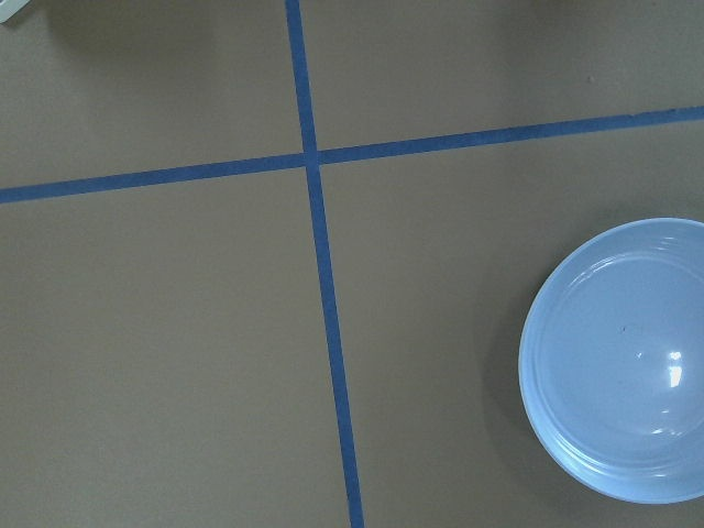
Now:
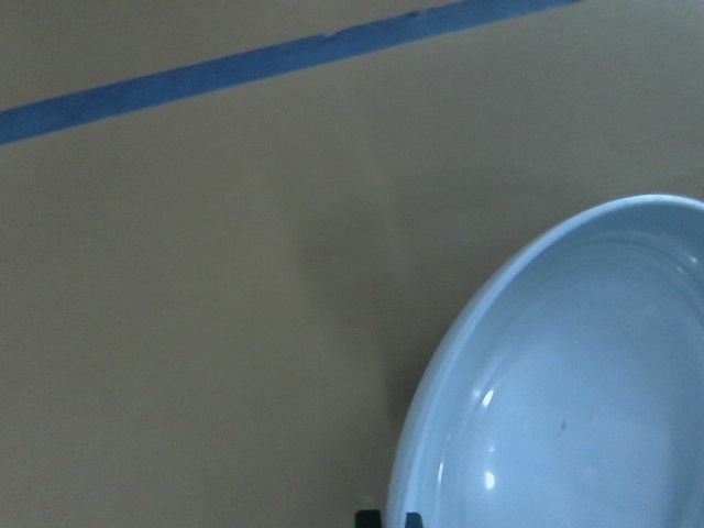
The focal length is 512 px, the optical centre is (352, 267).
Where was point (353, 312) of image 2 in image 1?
[568, 246]
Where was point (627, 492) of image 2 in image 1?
[685, 360]
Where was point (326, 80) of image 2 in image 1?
[575, 141]
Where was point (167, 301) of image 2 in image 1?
[490, 226]
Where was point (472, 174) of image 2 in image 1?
[634, 192]
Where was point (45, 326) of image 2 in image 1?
[439, 227]
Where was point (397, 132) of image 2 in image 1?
[603, 168]
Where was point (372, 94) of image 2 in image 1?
[595, 149]
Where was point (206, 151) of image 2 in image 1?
[519, 164]
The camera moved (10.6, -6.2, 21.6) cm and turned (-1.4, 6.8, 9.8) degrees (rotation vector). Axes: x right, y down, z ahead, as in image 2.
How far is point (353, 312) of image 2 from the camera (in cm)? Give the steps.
In image 1: (568, 246)
Lens distortion: small
Without the rotation = (568, 246) rotated by (1.4, -6.8, -9.8) degrees = (493, 205)
Shift in x = 493 - 353 = 140 px
Pixels from centre = 493 - 352 = 141 px
Depth = (focal length · move right - pixels from centre · move ahead) / shift = (512 · 10.6 - 141 · 21.6) / 140 = (5427.2 - 3045.6) / 140 = 2381.6 / 140 = 17.0 cm
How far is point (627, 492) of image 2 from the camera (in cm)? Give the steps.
In image 1: (685, 360)
Lens distortion: small
Without the rotation = (685, 360) rotated by (1.4, -6.8, -9.8) degrees = (613, 292)
Shift in y = 292 - 492 = -200 px
Pixels from centre = 292 - 267 = 25 px
Depth = (focal length · move down - pixels from centre · move ahead) / shift = (512 · (-6.2) - 25 · 21.6) / (-200) = (-3174.4 - 540) / (-200) = -3714.4 / (-200) = 18.6 cm
